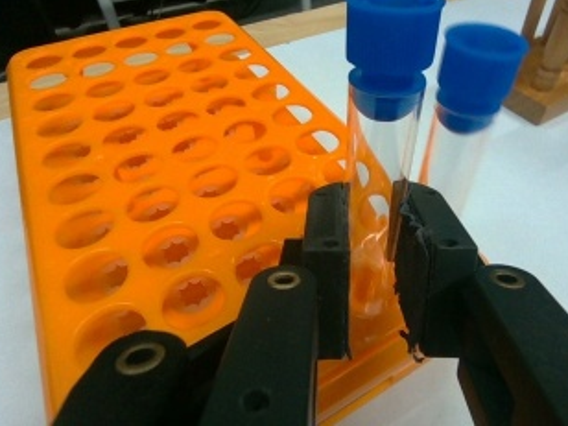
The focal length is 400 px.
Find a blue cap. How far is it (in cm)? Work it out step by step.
Location: (484, 52)
Edges: (471, 132), (489, 25)
Span in pixels = sqrt((489 - 471)**2 + (132 - 25)**2) = 109 px
Actual span ~ 2.2 cm
Depth = focal length * actual span / span in pixels = 400 * 2.2 / 109 = 8.1 cm
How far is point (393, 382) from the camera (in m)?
0.142
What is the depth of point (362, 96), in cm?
6.5
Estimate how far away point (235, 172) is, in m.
0.154
